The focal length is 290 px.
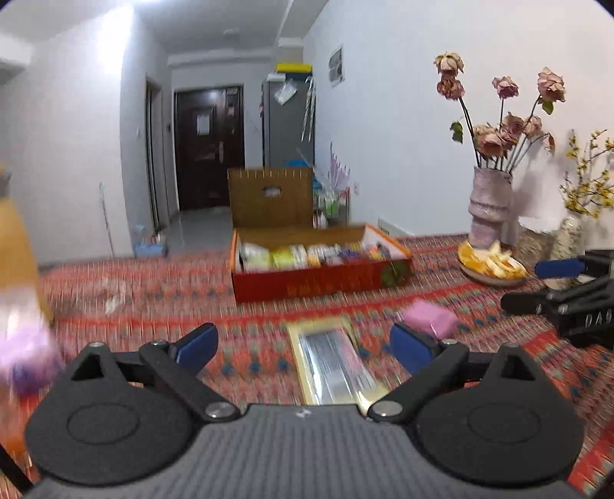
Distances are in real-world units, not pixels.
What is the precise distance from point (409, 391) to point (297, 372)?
28.2 centimetres

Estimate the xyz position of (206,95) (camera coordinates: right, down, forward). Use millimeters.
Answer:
(-1596, -2576, 3907)

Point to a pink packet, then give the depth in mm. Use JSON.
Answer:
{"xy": [429, 319], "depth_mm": 390}

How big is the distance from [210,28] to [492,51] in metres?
3.556

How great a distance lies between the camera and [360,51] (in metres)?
1.571

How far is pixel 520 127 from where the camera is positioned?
490 millimetres

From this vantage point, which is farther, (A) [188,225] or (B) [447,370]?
(A) [188,225]

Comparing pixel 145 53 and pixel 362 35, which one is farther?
pixel 145 53

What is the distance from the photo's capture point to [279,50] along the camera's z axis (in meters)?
3.059

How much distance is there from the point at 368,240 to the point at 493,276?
0.306m

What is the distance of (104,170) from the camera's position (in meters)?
2.120

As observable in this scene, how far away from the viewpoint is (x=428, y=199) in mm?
1195

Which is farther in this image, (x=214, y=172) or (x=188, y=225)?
(x=214, y=172)

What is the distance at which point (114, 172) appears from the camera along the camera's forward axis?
216.0 centimetres

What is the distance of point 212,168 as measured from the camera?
4377mm

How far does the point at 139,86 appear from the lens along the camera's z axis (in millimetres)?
2381

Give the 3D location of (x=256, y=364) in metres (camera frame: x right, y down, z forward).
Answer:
(-0.062, 0.136, 0.338)

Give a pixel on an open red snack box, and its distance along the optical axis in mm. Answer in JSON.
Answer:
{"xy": [317, 285], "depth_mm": 478}

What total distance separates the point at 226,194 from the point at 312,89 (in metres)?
2.456
